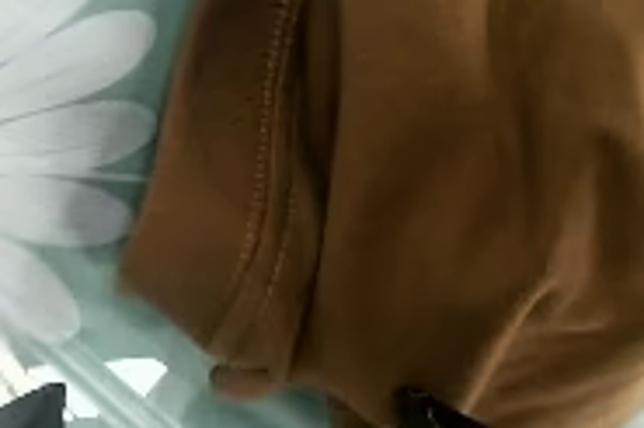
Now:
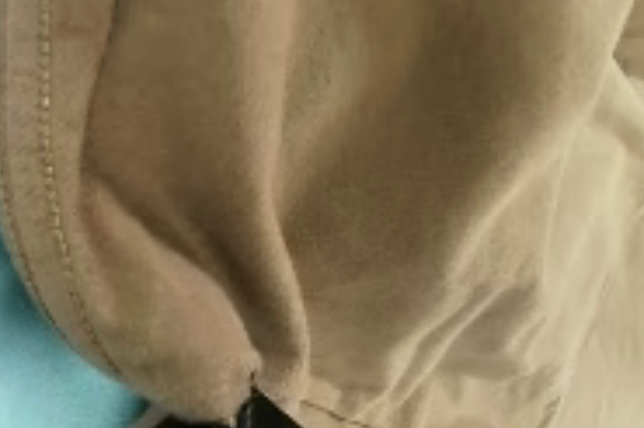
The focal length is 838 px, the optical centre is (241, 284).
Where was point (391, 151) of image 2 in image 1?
out of view
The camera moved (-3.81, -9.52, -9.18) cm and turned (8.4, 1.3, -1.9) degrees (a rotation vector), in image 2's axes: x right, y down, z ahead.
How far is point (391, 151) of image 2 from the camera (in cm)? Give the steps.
Same point in image 1: out of view, so can't triangulate
Estimated depth: about 18.6 cm
